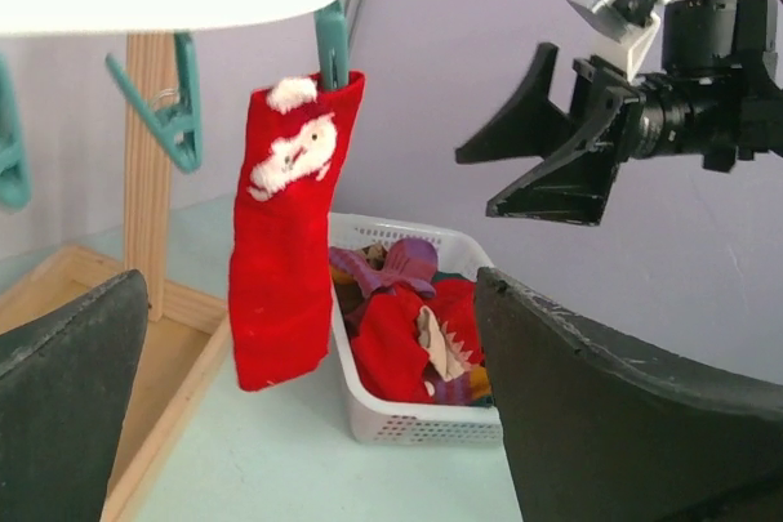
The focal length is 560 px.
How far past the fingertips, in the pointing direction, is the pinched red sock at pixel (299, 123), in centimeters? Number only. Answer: 13.5
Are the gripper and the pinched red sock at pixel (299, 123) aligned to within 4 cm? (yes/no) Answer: no
